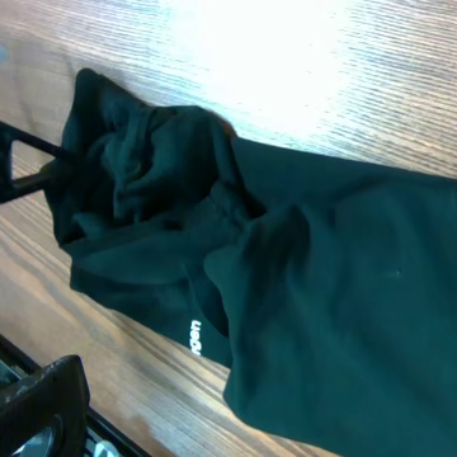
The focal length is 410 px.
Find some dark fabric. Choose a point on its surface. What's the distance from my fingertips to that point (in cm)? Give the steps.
Where the fingertips would meet: at (289, 378), depth ≈ 9.5 cm
Dark fabric: at (338, 262), depth ≈ 23.6 cm
Ahead = object depth - fingertip depth = 23.6 - 9.5 = 14.1 cm
Right of the fingertips ≈ 2.7 cm
Down from the fingertips ≈ -1.5 cm
Straight-line distance = √(ahead² + right² + down²) = √(14.1² + 2.7² + (-1.5)²) = 14.4 cm
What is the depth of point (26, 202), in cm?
44.7
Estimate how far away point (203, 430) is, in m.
0.37
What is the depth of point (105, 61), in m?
0.36
